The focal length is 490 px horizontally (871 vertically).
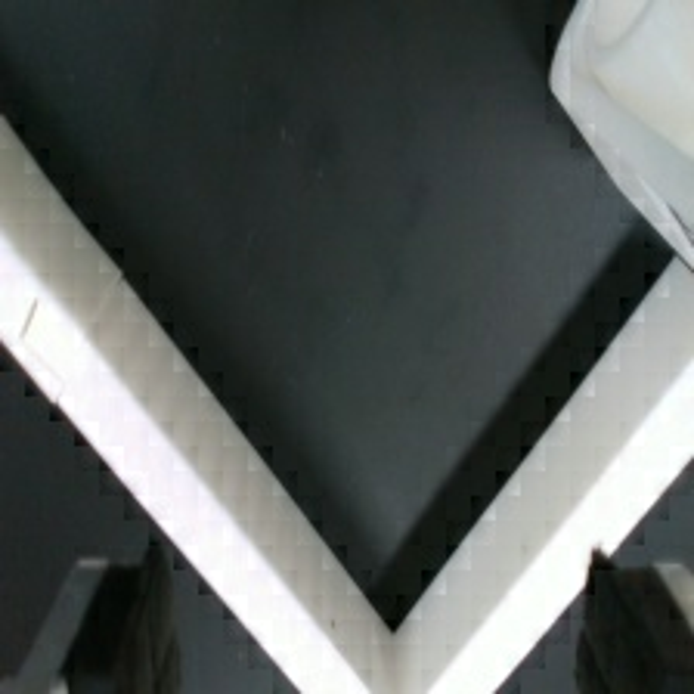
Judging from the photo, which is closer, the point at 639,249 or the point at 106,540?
the point at 639,249

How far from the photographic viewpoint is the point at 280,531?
200 mm

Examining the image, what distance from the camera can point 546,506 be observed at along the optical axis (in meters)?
0.19

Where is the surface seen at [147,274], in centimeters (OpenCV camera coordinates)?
(-7.8, -1.4, 18.8)

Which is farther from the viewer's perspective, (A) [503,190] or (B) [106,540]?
(B) [106,540]

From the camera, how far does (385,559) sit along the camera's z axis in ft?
0.73

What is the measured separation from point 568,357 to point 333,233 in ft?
0.32

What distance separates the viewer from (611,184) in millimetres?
179

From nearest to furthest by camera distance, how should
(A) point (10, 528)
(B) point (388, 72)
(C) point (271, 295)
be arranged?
(B) point (388, 72), (C) point (271, 295), (A) point (10, 528)

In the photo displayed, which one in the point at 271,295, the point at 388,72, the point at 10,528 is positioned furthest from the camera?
the point at 10,528

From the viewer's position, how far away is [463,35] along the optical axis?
16.6cm

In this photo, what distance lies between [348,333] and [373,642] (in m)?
0.08

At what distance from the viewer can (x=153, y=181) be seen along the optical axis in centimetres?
17.9

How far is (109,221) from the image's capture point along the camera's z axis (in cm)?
18.3

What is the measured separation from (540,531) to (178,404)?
140mm

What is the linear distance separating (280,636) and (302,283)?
80 mm

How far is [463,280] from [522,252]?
2.2cm

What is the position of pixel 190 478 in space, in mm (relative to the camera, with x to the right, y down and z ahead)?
(-59, 28, 178)

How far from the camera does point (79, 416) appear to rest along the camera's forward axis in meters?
0.17

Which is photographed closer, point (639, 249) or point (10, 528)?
point (639, 249)

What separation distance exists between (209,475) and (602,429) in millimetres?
146

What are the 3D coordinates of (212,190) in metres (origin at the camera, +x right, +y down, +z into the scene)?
(-0.051, -0.031, 0.180)

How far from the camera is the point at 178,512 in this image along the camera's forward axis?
0.18 m
